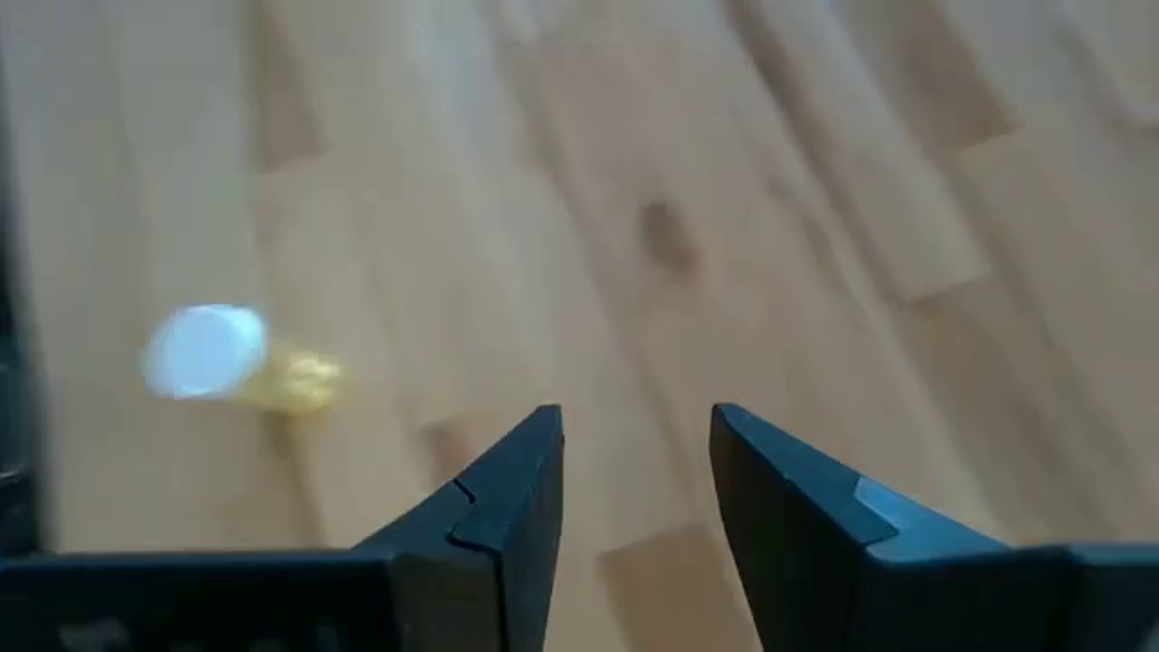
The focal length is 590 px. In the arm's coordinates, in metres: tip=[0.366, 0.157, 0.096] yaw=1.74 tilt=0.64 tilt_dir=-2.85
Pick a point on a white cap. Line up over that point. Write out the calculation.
White cap: pixel (207, 346)
Where the gripper would land: (645, 455)
Gap right in the image ≈ -0.119 m
Gap up in the image ≈ 0.025 m
Image right, in the arm's axes = (cos(yaw), sin(yaw)) = (cos(1.74), sin(1.74)) = (-0.168, 0.986)
Image up, in the arm's axes = (-sin(yaw), cos(yaw)) = (-0.986, -0.168)
Move = gap right · image right + gap up · image up = -0.119 · (-0.168, 0.986) + 0.025 · (-0.986, -0.168) = (-0.005, -0.122) m
Target = tip + move = (0.366, 0.157) + (-0.005, -0.122) = (0.361, 0.035) m
Length of the move = √((-0.005)² + (-0.122)²) = 0.122 m
Already lined up (within 0.02 m)? 0.122 ≥ 0.02, so no
